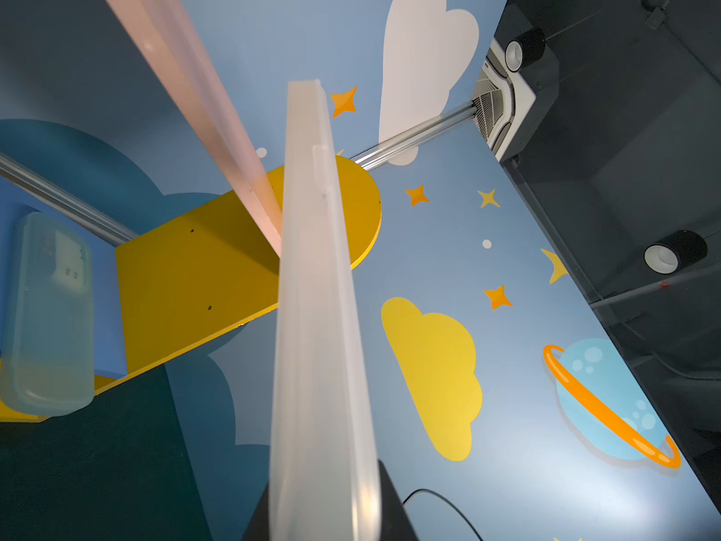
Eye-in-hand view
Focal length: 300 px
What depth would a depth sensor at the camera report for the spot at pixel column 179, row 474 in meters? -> 0.562 m.
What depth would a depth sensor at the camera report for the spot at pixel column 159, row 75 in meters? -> 0.151 m.
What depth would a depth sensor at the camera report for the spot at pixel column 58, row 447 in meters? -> 0.367 m.
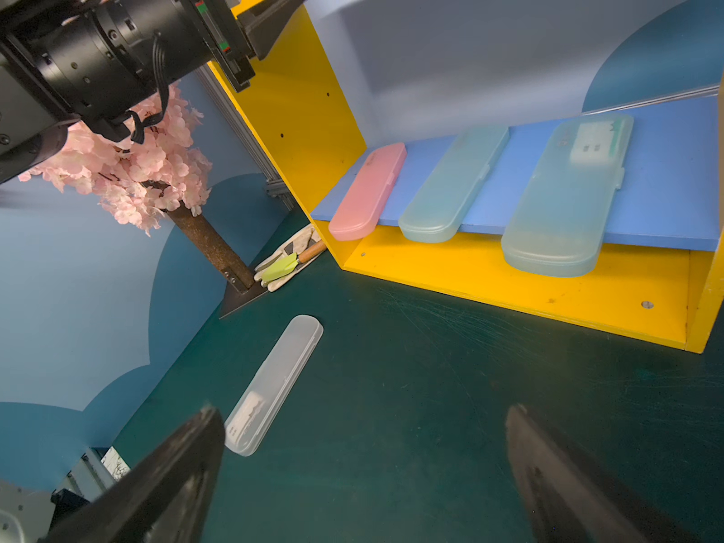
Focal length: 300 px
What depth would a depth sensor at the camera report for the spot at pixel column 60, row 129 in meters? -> 0.229 m.
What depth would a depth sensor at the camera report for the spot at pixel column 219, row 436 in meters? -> 0.096 m.
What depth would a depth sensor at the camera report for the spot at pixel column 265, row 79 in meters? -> 0.451 m.
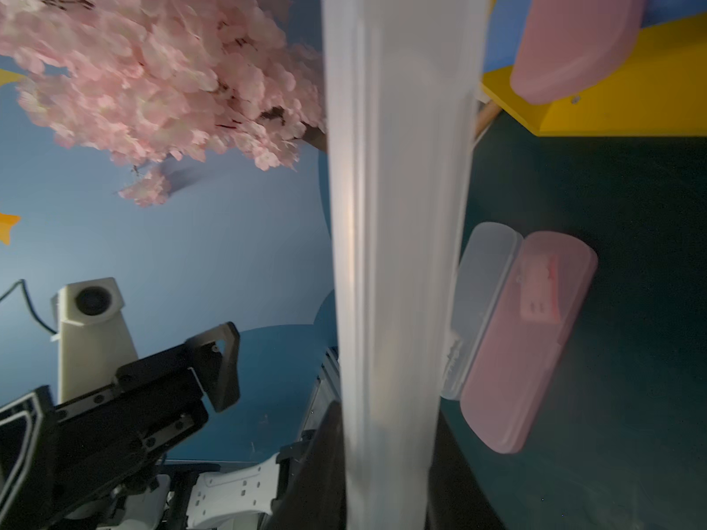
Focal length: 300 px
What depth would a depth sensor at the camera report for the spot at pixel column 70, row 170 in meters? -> 0.529 m.
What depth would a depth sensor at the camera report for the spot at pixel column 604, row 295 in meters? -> 0.262 m.
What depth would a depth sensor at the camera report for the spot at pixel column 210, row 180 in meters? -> 0.591 m.
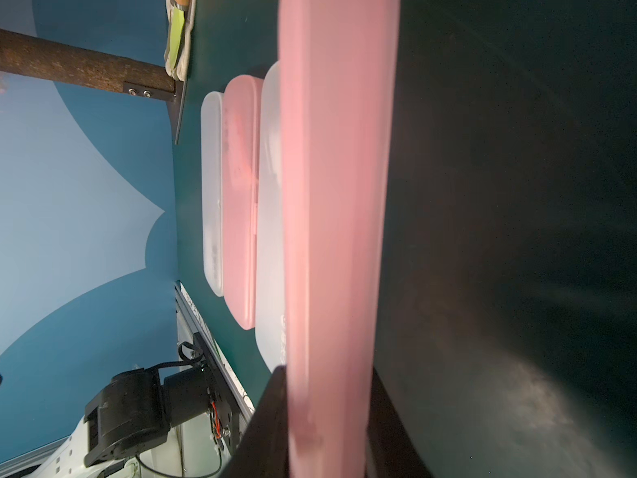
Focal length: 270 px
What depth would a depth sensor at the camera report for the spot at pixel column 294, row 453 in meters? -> 0.066 m.
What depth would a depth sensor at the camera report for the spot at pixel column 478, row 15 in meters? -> 0.097 m.
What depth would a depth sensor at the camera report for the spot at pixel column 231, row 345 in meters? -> 0.356 m.
